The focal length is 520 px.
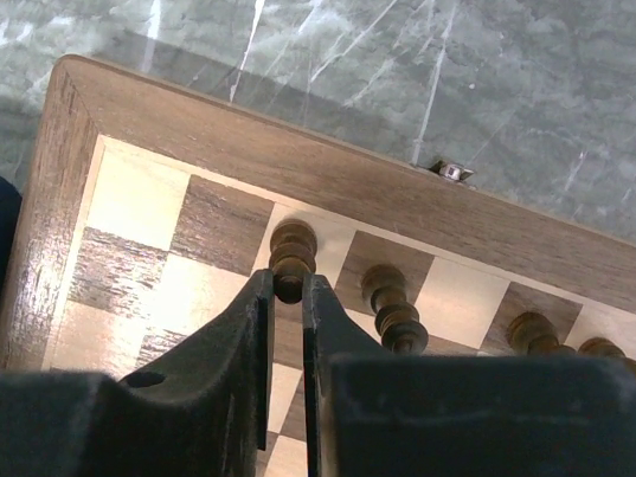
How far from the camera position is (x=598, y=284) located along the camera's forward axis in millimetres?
194

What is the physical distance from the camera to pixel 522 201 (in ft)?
0.687

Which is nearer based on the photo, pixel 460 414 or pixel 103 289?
pixel 460 414

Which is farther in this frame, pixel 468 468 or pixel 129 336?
pixel 129 336

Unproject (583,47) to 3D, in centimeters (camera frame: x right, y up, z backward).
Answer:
(10.1, 7.3, -19.3)

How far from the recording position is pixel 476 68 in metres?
0.194

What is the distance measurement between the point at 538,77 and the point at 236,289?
141mm

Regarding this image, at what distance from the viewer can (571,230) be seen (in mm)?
188

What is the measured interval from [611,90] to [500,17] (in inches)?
2.10

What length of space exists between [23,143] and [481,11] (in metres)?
0.183

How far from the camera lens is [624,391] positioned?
35 mm

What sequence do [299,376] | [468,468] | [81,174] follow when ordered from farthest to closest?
[299,376]
[81,174]
[468,468]

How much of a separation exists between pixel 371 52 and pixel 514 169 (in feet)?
0.242

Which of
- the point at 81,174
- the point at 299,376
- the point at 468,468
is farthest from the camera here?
the point at 299,376

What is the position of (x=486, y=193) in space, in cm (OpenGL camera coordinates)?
(6.1, 1.7, -18.7)

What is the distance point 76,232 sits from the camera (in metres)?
0.182

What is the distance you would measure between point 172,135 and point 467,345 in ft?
0.439

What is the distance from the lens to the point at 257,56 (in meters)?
0.190

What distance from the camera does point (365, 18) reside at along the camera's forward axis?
0.188m

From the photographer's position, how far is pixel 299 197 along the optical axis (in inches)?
7.13

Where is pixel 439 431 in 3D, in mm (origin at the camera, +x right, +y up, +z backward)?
(8, -12, -33)

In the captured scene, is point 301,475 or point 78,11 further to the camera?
point 301,475

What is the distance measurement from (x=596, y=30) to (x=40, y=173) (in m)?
0.210
